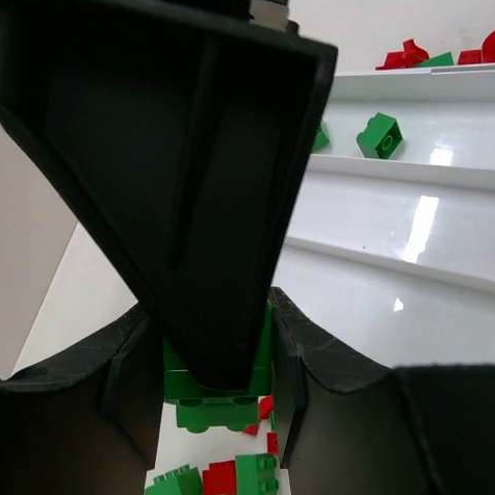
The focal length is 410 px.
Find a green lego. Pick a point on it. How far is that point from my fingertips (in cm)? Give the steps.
Where the fingertips would meet: at (216, 295), depth ≈ 14.9 cm
Green lego: at (379, 140), depth ≈ 34.9 cm
Forward = object depth - fingertip depth = 34.9 - 14.9 = 20.0 cm
Right of the fingertips ≈ 13.2 cm
Down from the fingertips ≈ -11.1 cm
Distance = sqrt(forward^2 + right^2 + down^2) = sqrt(20.0^2 + 13.2^2 + (-11.1)^2) = 26.4 cm
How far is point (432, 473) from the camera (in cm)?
3.0
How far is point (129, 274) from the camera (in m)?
0.093
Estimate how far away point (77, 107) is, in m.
0.084
